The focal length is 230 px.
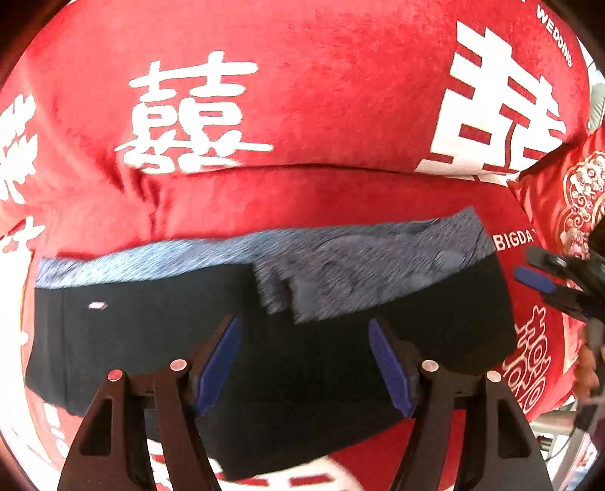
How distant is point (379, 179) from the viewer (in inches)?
10.56

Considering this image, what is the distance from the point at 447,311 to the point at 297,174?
0.214m

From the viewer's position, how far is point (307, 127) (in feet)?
0.652

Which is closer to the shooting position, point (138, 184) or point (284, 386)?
point (284, 386)

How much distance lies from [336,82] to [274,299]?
0.199 meters

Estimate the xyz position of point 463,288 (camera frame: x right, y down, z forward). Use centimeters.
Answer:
(14.5, 2.9, 17.9)

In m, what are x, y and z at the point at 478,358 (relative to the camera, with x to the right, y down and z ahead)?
(0.154, 0.090, 0.151)

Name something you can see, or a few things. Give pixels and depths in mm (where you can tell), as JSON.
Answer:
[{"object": "red bedspread", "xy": [303, 94], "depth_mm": 176}, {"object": "pants", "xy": [151, 332], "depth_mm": 172}, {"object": "red patterned cushion", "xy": [567, 196]}]

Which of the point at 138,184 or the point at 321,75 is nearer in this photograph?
the point at 321,75

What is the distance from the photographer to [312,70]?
16.0cm

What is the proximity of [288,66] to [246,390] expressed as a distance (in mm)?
273

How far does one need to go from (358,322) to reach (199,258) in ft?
0.462

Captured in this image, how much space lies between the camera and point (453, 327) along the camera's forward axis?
0.164 m

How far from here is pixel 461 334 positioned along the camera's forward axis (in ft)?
0.529

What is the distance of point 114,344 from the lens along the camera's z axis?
159 millimetres

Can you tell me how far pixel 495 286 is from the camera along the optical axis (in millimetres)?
185

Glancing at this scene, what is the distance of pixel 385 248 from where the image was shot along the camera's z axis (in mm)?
190
